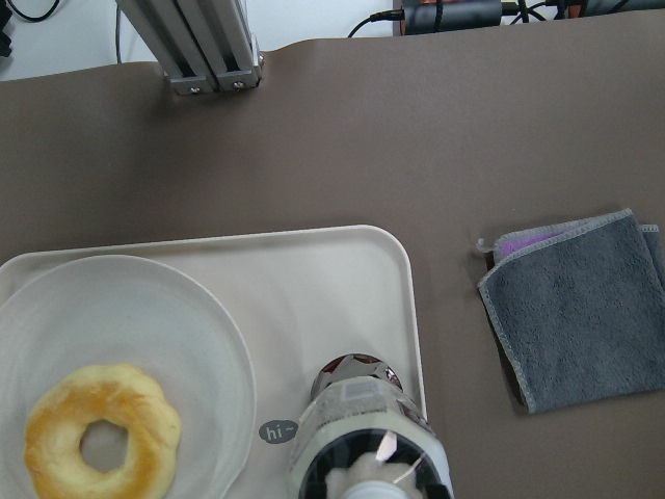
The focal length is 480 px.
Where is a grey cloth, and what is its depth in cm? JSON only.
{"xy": [574, 295], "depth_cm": 34.6}
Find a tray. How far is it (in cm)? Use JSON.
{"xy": [317, 295], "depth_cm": 35.4}
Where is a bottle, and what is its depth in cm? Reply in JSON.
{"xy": [366, 444], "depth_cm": 18.2}
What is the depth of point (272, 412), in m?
0.343
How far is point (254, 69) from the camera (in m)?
0.354
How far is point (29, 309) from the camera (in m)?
0.338
